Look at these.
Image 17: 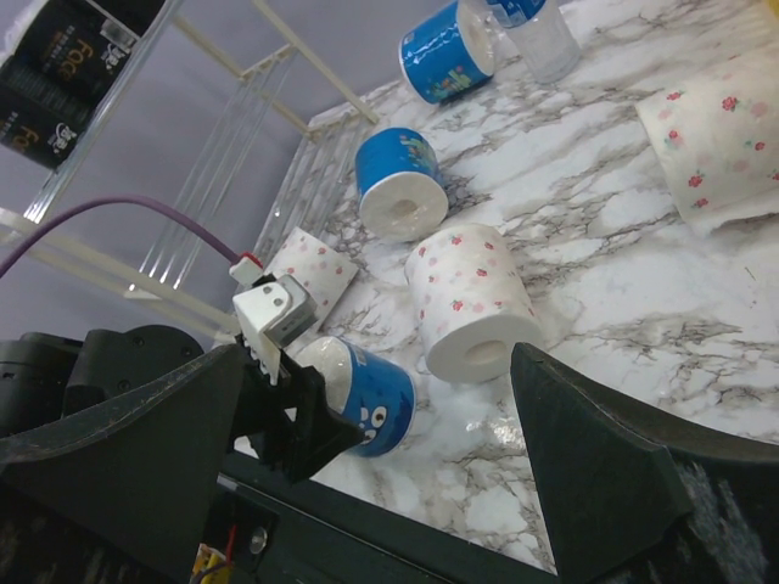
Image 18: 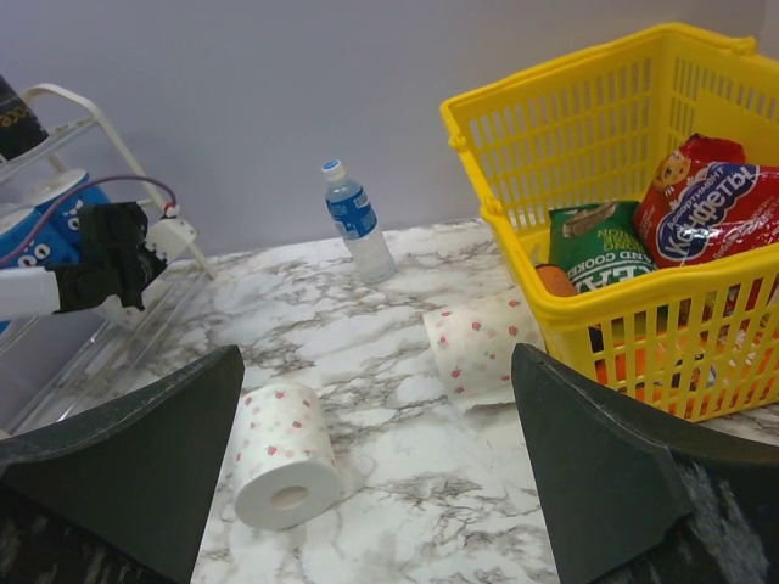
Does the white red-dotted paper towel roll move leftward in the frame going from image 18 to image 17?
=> No.
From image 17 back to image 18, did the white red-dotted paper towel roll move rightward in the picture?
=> No.
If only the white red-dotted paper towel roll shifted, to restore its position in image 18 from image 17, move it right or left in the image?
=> Left.
